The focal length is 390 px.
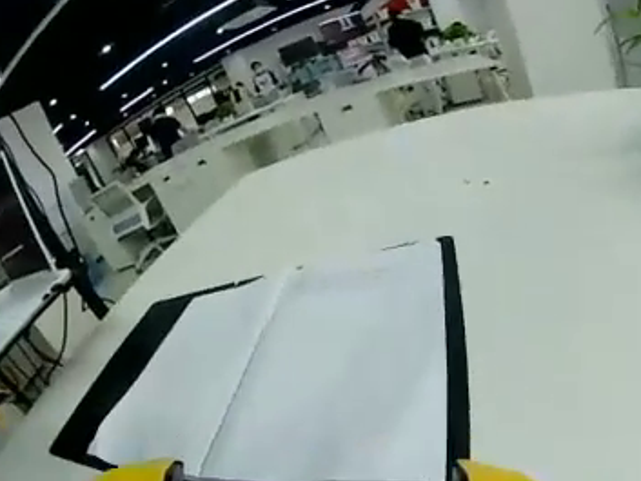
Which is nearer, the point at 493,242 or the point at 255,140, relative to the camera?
the point at 493,242

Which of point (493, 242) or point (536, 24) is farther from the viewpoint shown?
point (536, 24)

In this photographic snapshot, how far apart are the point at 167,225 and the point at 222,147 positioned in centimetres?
97.5

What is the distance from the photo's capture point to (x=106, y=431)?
0.342m

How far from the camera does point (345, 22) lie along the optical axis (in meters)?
4.614

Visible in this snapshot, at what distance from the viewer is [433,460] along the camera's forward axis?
7.73 inches

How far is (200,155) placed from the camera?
2.815 m

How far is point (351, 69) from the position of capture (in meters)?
4.174

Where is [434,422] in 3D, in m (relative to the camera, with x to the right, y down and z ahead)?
(0.076, 0.116, 0.222)

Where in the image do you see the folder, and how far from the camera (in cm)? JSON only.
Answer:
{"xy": [311, 369], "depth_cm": 31.4}

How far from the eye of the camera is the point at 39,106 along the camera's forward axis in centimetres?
378.7

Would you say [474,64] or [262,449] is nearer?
[262,449]

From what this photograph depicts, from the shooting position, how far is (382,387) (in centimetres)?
26.7

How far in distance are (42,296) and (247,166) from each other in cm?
259.0

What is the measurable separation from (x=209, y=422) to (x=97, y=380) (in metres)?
0.277

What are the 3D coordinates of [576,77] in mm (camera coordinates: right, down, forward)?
(1791, -1241, 2103)

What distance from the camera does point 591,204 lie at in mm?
387

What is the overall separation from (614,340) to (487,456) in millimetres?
139
